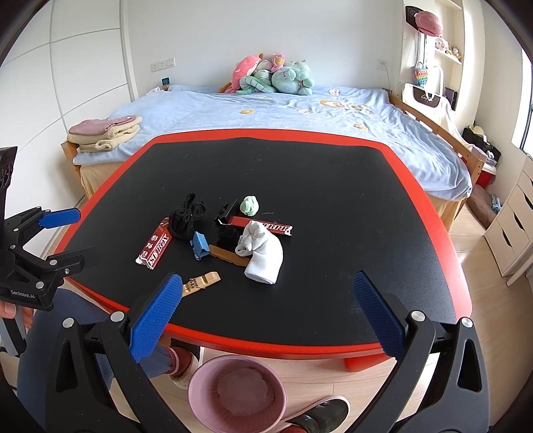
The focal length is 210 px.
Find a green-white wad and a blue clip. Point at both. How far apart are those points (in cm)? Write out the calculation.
Green-white wad: at (251, 204), depth ≈ 29.0 cm
Blue clip: at (200, 245), depth ≈ 23.9 cm
Gap in the image plane ≈ 7.9 cm
Depth gap = 29.0 − 23.9 = 5.1 cm
Distance = √(gap in the image plane² + depth gap²) = √(7.9² + 5.1²) = 9.4 cm
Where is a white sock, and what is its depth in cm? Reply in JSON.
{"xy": [263, 250], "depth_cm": 22.0}
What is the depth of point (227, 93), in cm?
128.0
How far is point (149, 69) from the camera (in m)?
1.293
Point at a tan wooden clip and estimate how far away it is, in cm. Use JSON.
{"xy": [200, 281], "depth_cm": 21.4}
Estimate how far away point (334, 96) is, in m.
1.230
